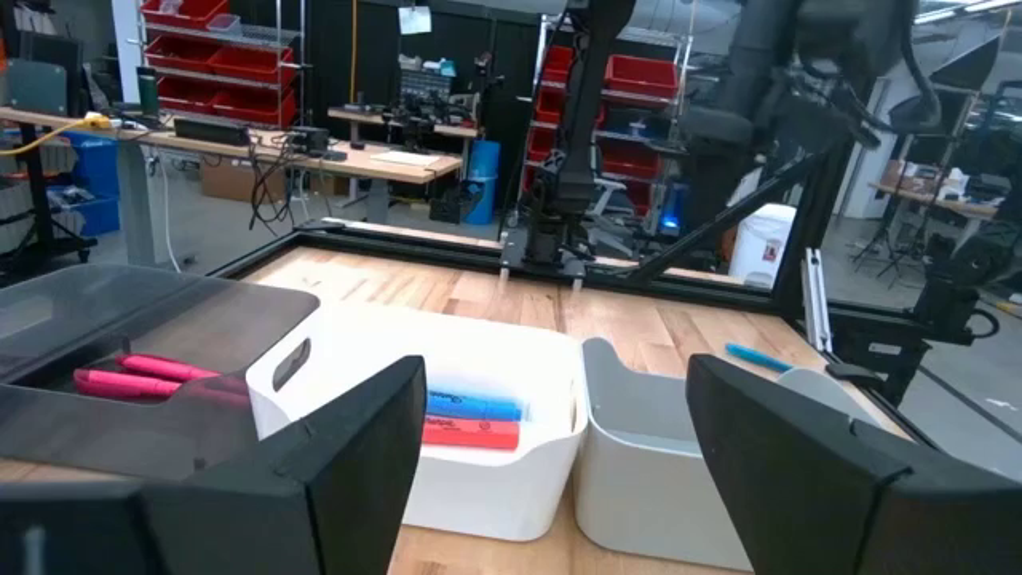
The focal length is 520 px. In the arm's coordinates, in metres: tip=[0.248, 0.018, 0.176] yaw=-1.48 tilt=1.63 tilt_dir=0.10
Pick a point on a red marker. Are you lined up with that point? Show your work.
Red marker: pixel (444, 430)
Going straight down, the gripper lands: below the image
Gap right in the image ≈ -0.039 m
Gap up in the image ≈ 0.235 m
Image right, in the arm's axes = (cos(yaw), sin(yaw)) = (cos(-1.48), sin(-1.48)) = (0.091, -0.996)
Image up, in the arm's axes = (-sin(yaw), cos(yaw)) = (0.996, 0.091)
Move = gap right · image right + gap up · image up = -0.039 · (0.091, -0.996) + 0.235 · (0.996, 0.091) = (0.231, 0.060) m
New position = tip + move = (0.248, 0.018) + (0.231, 0.060) = (0.479, 0.078) m
Distance to move = √(0.231² + 0.060²) = 0.239 m
Lined up (within 0.02 m)? 0.239 ≥ 0.02, so no
